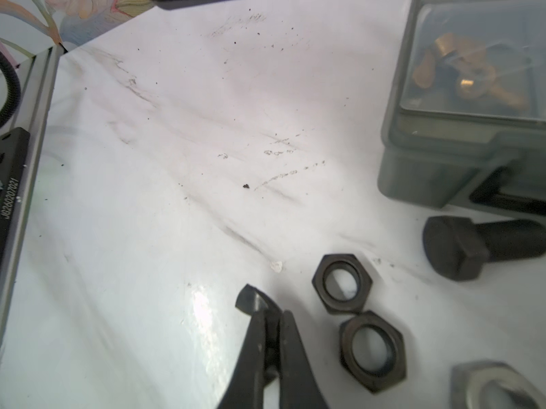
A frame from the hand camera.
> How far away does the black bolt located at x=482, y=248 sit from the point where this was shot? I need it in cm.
Approximately 8.8 cm.
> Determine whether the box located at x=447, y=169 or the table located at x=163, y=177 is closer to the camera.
The box.
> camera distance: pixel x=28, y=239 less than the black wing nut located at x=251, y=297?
No.
